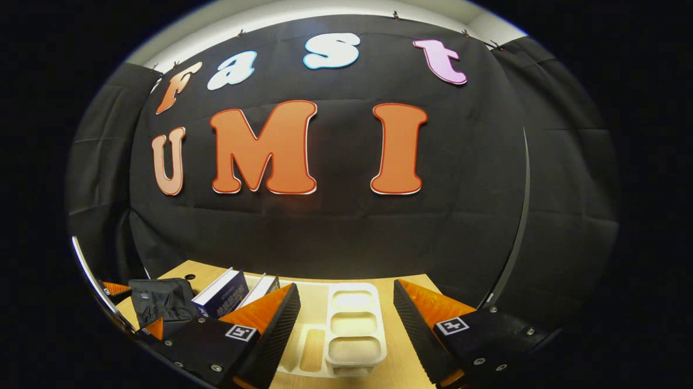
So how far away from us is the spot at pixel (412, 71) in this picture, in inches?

17.9 in

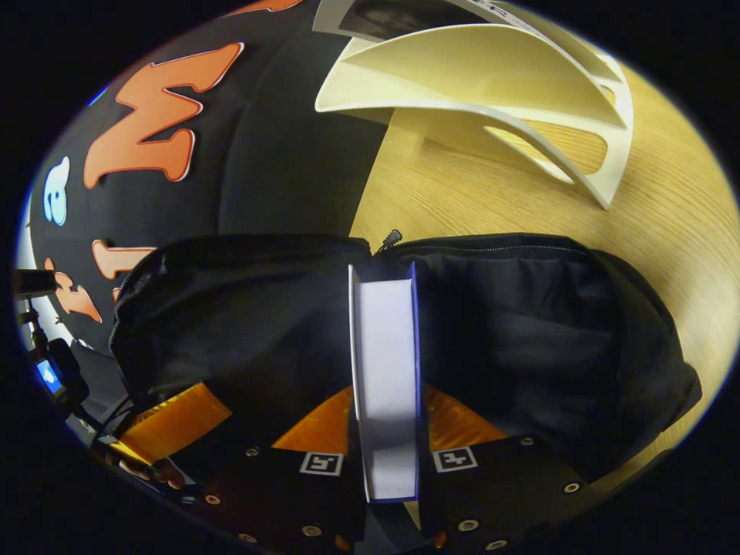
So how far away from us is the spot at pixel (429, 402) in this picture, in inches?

4.4 in

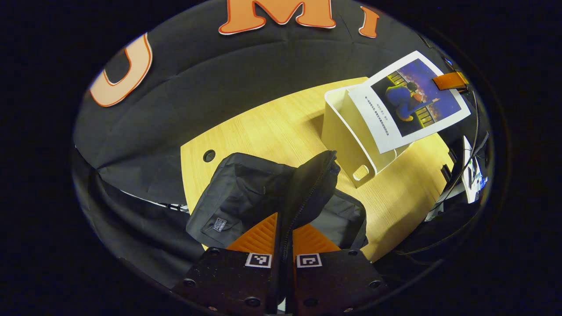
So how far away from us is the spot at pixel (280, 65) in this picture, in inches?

15.5 in

